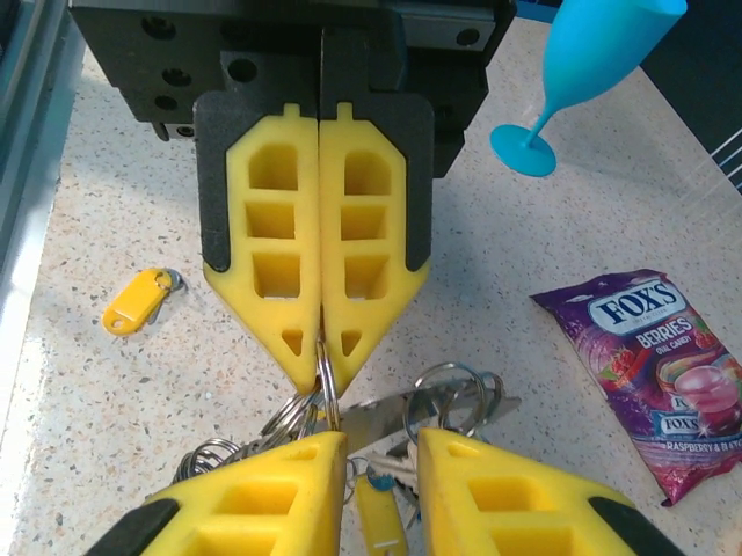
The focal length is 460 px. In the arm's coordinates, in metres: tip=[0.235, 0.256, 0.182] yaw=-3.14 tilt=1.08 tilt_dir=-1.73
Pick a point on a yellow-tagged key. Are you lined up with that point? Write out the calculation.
Yellow-tagged key: pixel (378, 514)
Spot straight below the gripper: (284, 533)
Offset right in the picture ≈ 0.049 m
Offset up in the picture ≈ 0.010 m
Picture right, in the arm's axes = (cos(yaw), sin(yaw)) = (cos(-3.14), sin(-3.14)) = (-1.000, -0.002)
Picture up, in the arm's axes = (-sin(yaw), cos(yaw)) = (0.002, -1.000)
Move = offset right · picture right + offset up · picture up = 0.049 · (-1.000, -0.002) + 0.010 · (0.002, -1.000) = (-0.049, -0.010) m
Target = tip + move = (0.235, 0.256) + (-0.049, -0.010) = (0.186, 0.246) m
Distance to move = √((-0.049)² + (-0.010)²) = 0.050 m
Lined up (within 0.02 m)? 0.050 ≥ 0.02, so no
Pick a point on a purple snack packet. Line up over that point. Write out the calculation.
Purple snack packet: pixel (649, 371)
Spot straight below the gripper: (284, 533)
Offset right in the picture ≈ 0.240 m
Offset up in the picture ≈ 0.103 m
Picture right, in the arm's axes = (cos(yaw), sin(yaw)) = (cos(-3.14), sin(-3.14)) = (-1.000, -0.002)
Picture up, in the arm's axes = (-sin(yaw), cos(yaw)) = (0.002, -1.000)
Move = offset right · picture right + offset up · picture up = 0.240 · (-1.000, -0.002) + 0.103 · (0.002, -1.000) = (-0.240, -0.103) m
Target = tip + move = (0.235, 0.256) + (-0.240, -0.103) = (-0.005, 0.153) m
Distance to move = √((-0.240)² + (-0.103)²) = 0.261 m
Lined up before the move (within 0.02 m)? 0.261 ≥ 0.02, so no
